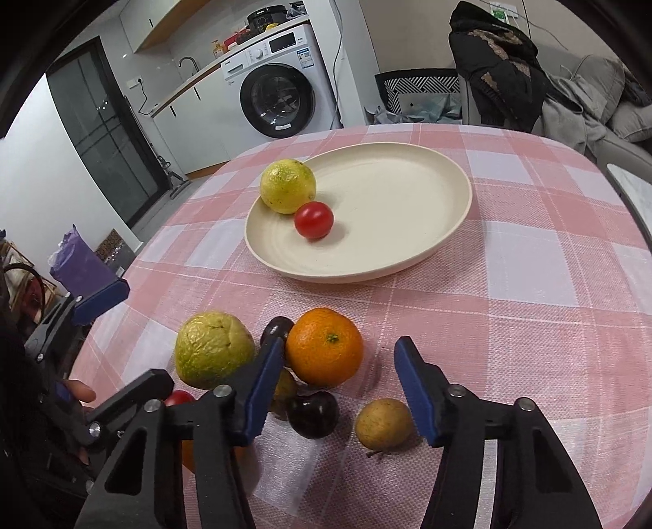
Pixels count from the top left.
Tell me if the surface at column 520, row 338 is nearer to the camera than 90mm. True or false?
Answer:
False
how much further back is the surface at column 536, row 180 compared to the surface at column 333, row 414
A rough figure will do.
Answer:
82mm
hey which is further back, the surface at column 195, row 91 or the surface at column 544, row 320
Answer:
The surface at column 195, row 91
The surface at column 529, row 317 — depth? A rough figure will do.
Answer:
116mm
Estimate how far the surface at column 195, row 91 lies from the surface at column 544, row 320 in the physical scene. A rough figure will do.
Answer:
2127mm
